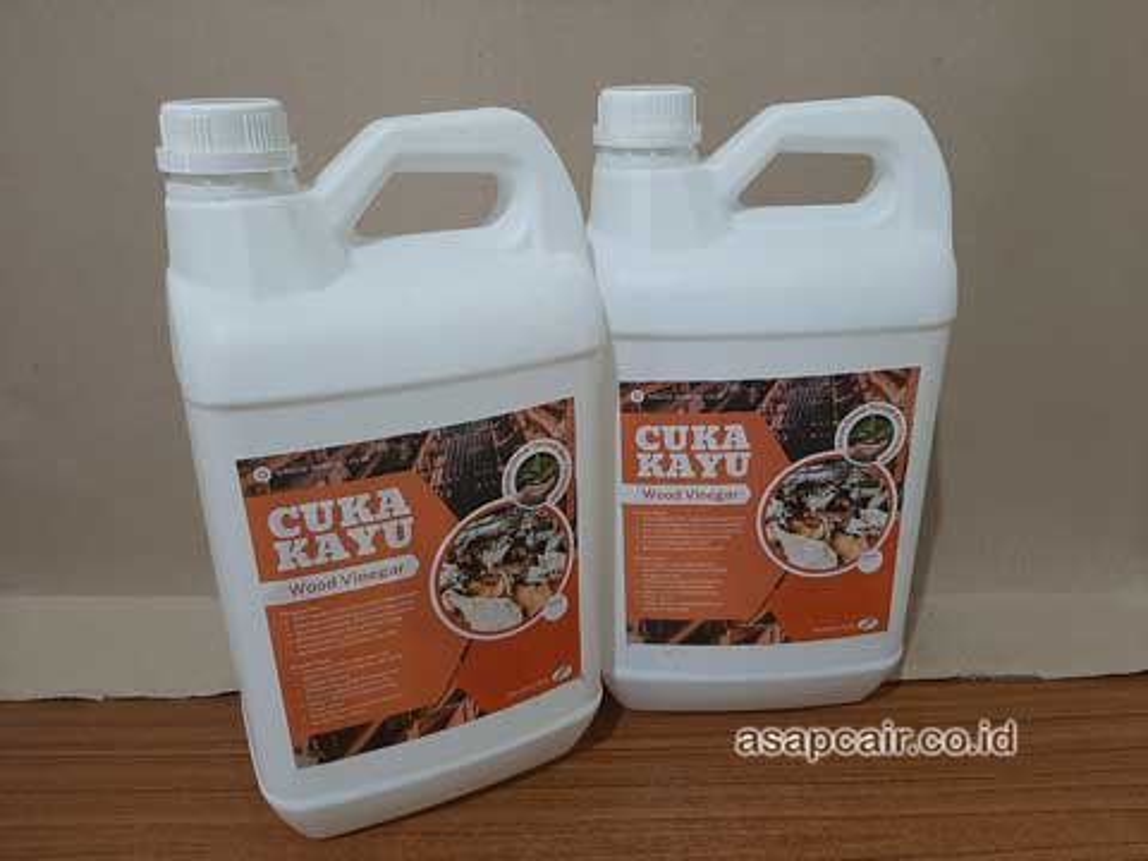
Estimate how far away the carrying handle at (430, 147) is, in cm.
39.0
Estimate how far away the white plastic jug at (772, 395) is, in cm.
48.2
